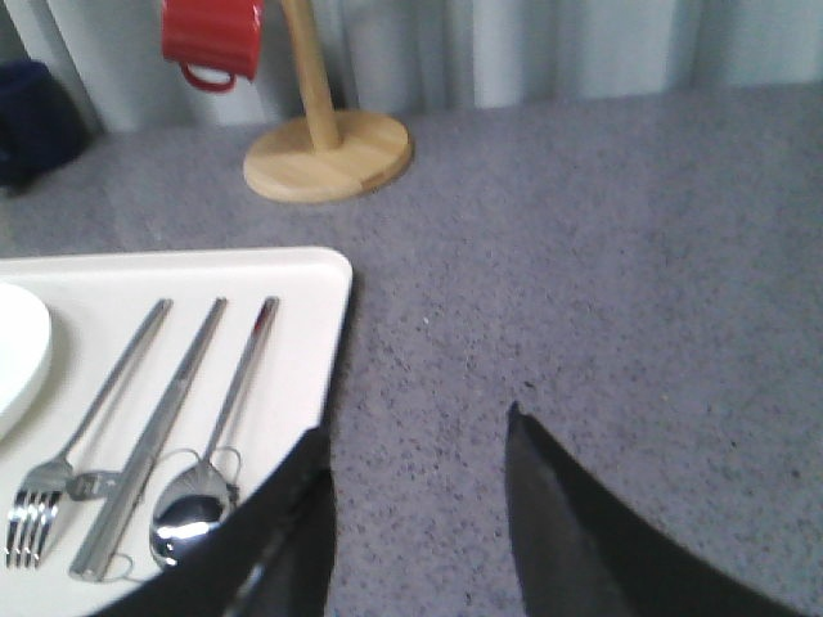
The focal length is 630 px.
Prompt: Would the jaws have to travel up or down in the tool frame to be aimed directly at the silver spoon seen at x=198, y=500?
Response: For pointing at the silver spoon seen at x=198, y=500, the required vertical shift in the end effector's frame is down.

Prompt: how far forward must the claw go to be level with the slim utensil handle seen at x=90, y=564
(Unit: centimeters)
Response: 12.6 centimeters forward.

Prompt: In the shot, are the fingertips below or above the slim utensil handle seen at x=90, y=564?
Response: The fingertips appear above the slim utensil handle seen at x=90, y=564 in the shot.

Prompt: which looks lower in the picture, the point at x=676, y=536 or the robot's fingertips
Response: The point at x=676, y=536 is lower in the picture.

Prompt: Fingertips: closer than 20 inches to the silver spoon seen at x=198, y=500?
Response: yes

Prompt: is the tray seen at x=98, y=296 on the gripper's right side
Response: no

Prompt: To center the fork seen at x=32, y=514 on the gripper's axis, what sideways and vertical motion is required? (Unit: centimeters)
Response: To line the gripper up with the fork seen at x=32, y=514 in its own frame, it should move 18.2 centimeters left and 13.3 centimeters down.

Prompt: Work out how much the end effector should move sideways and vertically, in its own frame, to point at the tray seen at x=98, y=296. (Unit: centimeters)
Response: To center the tray seen at x=98, y=296 on the tool axis, the gripper moves 21.9 centimeters left and 8.5 centimeters down.

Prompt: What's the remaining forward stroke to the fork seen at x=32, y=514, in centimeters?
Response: 14.7 centimeters forward.

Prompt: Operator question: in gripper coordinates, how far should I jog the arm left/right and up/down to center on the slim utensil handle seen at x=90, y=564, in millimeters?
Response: To line the gripper up with the slim utensil handle seen at x=90, y=564 in its own frame, it should move 145 millimeters left and 143 millimeters down.

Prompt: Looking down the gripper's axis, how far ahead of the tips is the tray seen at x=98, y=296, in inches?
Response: Roughly 12.3 inches ahead of the tips.

